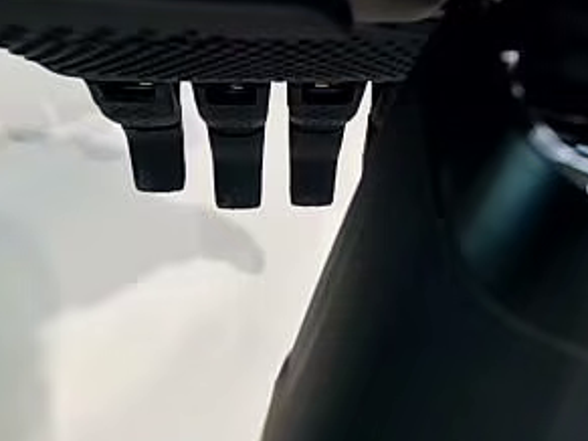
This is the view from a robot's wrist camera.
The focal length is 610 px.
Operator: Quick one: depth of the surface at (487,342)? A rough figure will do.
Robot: I'd say 6 centimetres.
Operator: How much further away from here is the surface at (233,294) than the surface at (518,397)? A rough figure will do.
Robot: Roughly 19 centimetres farther from the camera.
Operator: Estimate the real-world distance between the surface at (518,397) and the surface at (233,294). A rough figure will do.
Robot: Best guess: 20 centimetres.
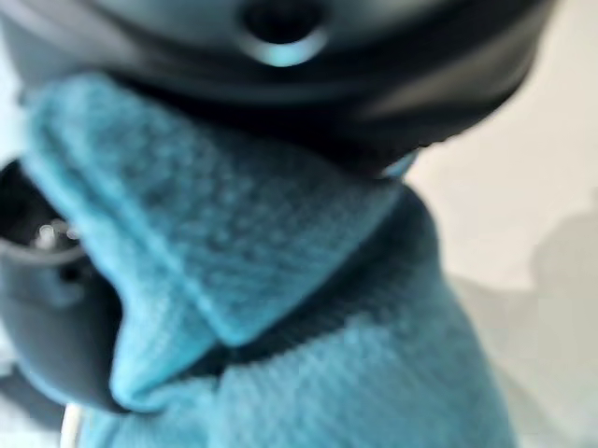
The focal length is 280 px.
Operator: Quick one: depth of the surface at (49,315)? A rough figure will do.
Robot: I'd say 6 centimetres.
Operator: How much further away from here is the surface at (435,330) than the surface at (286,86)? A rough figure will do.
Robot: Roughly 2 centimetres farther from the camera.
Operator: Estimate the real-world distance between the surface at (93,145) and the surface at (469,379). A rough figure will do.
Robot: Best guess: 10 centimetres.
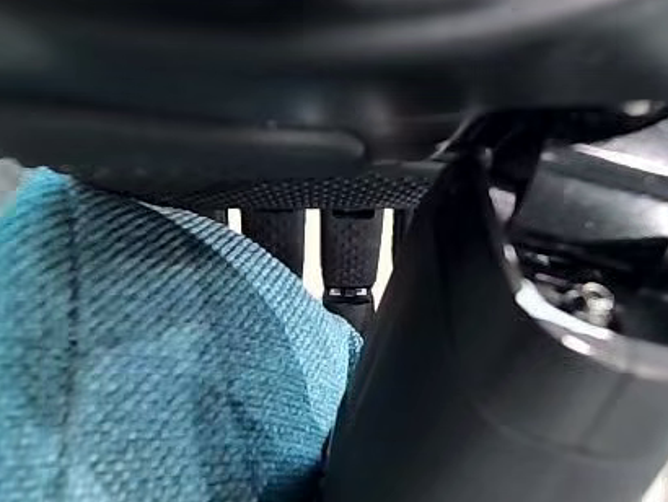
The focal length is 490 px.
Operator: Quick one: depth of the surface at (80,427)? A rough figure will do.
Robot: I'd say 7 centimetres.
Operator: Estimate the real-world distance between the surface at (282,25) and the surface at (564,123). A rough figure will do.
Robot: Best guess: 4 centimetres.
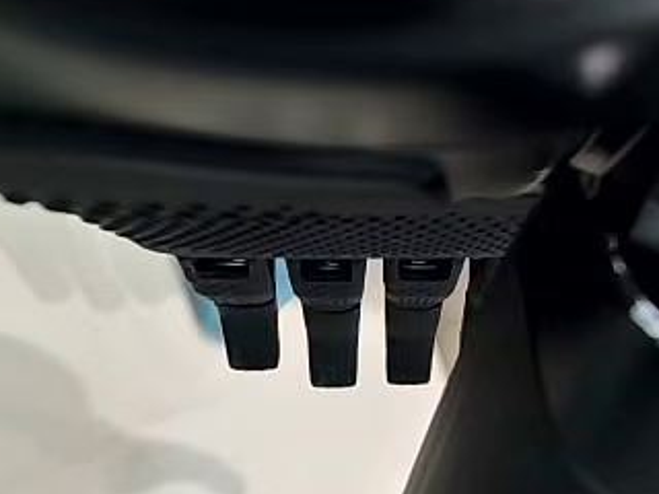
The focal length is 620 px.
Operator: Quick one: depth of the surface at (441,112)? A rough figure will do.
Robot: I'd say 5 centimetres.
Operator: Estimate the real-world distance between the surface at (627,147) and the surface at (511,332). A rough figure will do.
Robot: Best guess: 2 centimetres.
